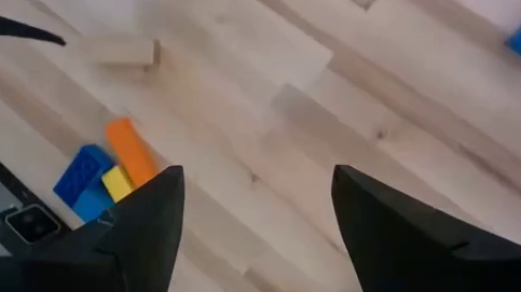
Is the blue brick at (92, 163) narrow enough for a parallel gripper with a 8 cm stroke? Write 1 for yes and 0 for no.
1
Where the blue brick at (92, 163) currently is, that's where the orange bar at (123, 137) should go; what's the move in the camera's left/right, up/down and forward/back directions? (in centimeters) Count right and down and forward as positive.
[-3.3, 2.7, 0.3]
